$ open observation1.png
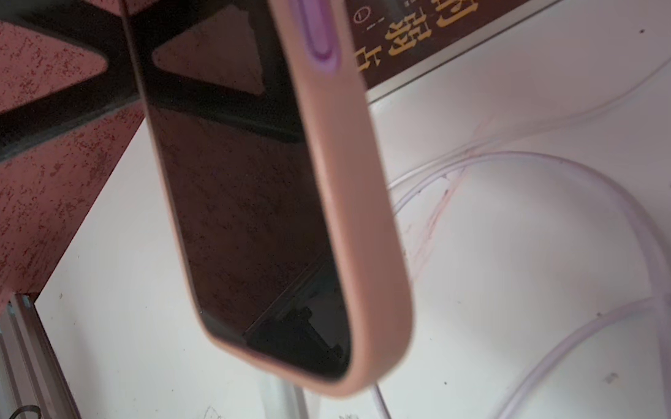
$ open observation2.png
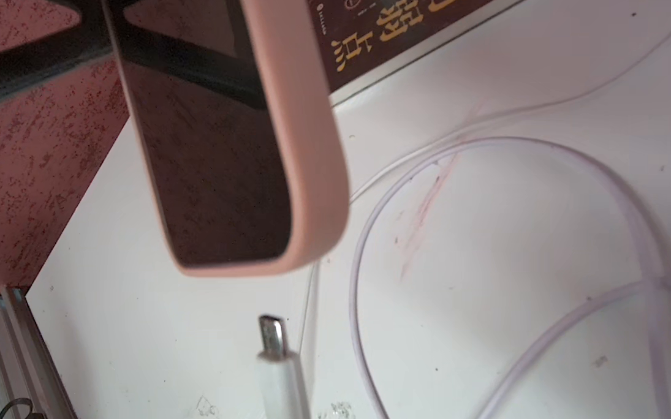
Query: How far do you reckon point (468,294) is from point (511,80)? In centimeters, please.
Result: 12.5 centimeters
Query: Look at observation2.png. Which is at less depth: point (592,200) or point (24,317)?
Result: point (592,200)
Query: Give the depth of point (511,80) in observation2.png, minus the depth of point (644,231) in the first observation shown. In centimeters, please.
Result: 5.4 centimeters
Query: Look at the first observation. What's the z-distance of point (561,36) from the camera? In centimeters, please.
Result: 27.0 centimeters
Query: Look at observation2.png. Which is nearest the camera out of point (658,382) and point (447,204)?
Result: point (658,382)
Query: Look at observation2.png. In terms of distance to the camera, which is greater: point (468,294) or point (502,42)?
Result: point (502,42)
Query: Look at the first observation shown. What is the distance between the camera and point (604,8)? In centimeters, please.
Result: 26.4 centimeters
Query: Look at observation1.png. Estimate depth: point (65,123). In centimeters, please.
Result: 10.1 centimeters
